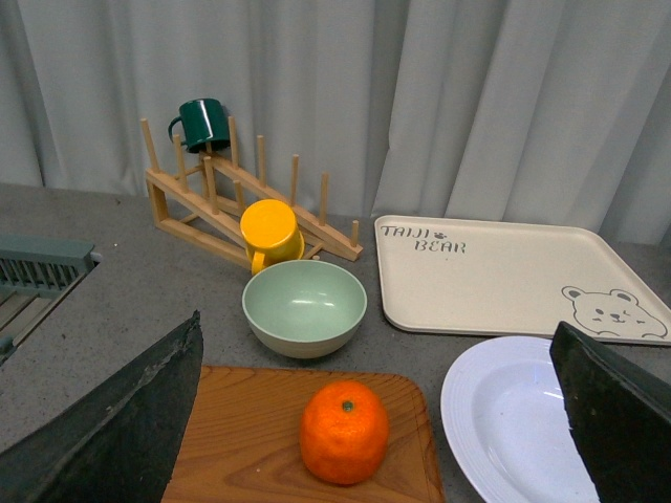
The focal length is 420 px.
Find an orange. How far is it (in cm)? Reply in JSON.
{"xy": [344, 433], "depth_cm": 30.6}
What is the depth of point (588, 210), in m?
0.71
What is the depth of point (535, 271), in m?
0.64
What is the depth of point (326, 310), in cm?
51.0
